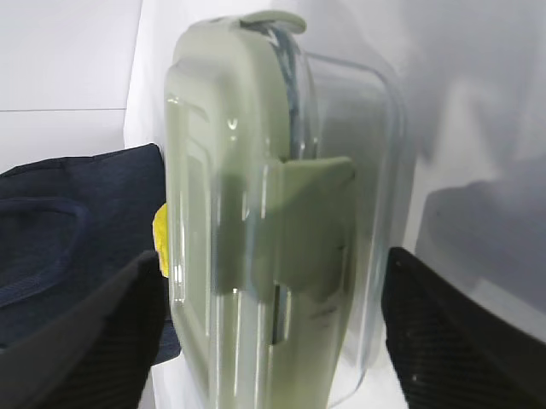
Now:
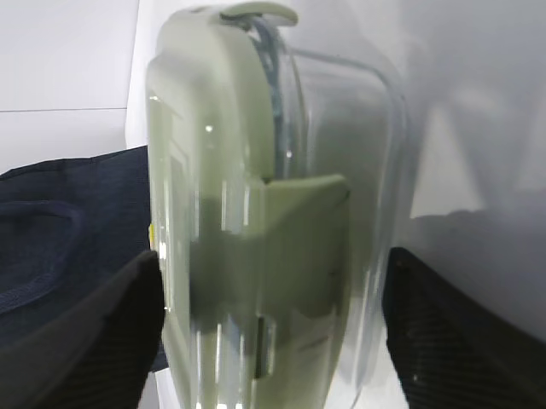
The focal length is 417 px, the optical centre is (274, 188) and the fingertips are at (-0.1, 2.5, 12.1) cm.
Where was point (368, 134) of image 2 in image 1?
[369, 128]
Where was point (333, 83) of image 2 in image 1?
[339, 82]
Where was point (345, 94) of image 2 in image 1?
[348, 92]
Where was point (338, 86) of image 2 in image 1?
[343, 85]
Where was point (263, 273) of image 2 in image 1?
[282, 241]
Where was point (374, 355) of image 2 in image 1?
[377, 341]
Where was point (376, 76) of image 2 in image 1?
[376, 76]
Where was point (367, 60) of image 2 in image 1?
[368, 62]
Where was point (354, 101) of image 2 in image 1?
[357, 99]
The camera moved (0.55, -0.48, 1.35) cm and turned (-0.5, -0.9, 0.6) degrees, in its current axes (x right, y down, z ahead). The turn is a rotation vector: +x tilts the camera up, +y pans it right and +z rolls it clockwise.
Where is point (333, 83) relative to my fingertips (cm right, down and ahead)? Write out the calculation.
Match in image 1: (339, 82)
Lens distortion: small, but the shift is too small to rely on once the turn is undone
Estimated depth: about 14.3 cm
Right of the camera = (x - centre x) * depth / focal length = (333 - 274) * 14.3 / 417 = 2.0 cm
Down from the camera = (y - centre y) * depth / focal length = (83 - 188) * 14.3 / 417 = -3.6 cm
Offset = (right, down, depth) - fingertips = (2.0, -3.6, 14.3) - (-0.1, 2.5, 12.1) = (2.1, -6.1, 2.2) cm
Between the fingers? no
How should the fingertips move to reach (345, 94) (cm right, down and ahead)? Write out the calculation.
Match in image 1: (348, 92)
Lens distortion: small
Corrected for the turn = (348, 92) rotated by (0.5, 0.9, -0.6) degrees = (354, 87)
Shift in x = 354 - 345 = 9 px, too small to triangulate
Estimated depth: about 13.8 cm
Right of the camera = (x - centre x) * depth / focal length = (345 - 274) * 13.8 / 417 = 2.3 cm
Down from the camera = (y - centre y) * depth / focal length = (94 - 188) * 13.8 / 417 = -3.1 cm
Offset = (right, down, depth) - fingertips = (2.3, -3.1, 13.8) - (-0.1, 2.5, 12.1) = (2.4, -5.6, 1.7) cm
Between the fingers? no
